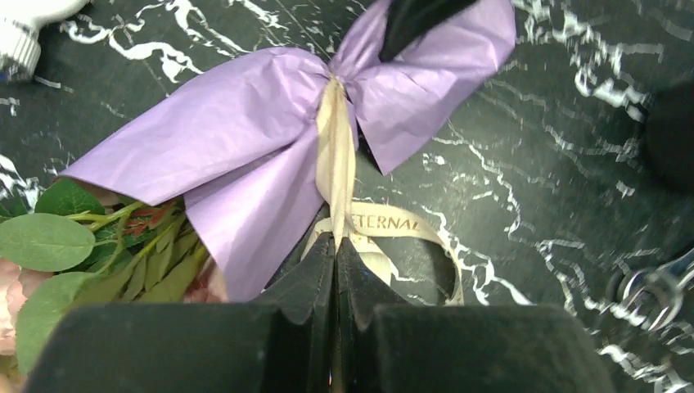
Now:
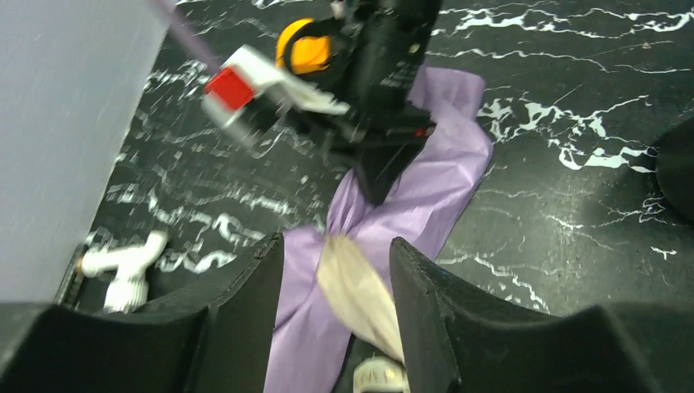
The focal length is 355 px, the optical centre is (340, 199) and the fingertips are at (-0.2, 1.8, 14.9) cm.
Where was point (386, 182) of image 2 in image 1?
[410, 33]
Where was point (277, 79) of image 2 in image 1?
out of view
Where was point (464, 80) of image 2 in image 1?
out of view
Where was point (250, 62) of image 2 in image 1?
out of view
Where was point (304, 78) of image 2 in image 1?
out of view
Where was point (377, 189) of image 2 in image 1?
[398, 38]
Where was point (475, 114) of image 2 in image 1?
[515, 5]
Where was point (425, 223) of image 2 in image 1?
[448, 88]
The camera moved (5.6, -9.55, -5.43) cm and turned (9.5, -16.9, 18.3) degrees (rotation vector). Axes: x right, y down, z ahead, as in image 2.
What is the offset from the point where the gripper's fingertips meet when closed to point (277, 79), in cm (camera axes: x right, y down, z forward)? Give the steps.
In image 1: out of view, so can't triangulate
Depth ≈ 19.3 cm
Right of the camera = (x − centre x) × depth / focal length = (277 − 340) × 19.3 / 355 = -3.4 cm
Down from the camera = (y − centre y) × depth / focal length = (79 − 199) × 19.3 / 355 = -6.5 cm
From the fingertips = (right, down, depth) − fingertips = (-3.4, -6.5, 19.3) − (-0.2, 1.8, 14.9) = (-3.2, -8.3, 4.4) cm
Between the fingers? no
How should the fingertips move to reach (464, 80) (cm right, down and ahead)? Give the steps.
In image 1: out of view, so can't triangulate
Depth ≈ 33.3 cm
Right of the camera ≈ 11.7 cm
Down from the camera ≈ -11.3 cm
From the fingertips = (right, down, depth) − fingertips = (11.7, -11.3, 33.3) − (-0.2, 1.8, 14.9) = (11.9, -13.1, 18.4) cm
Between the fingers? no
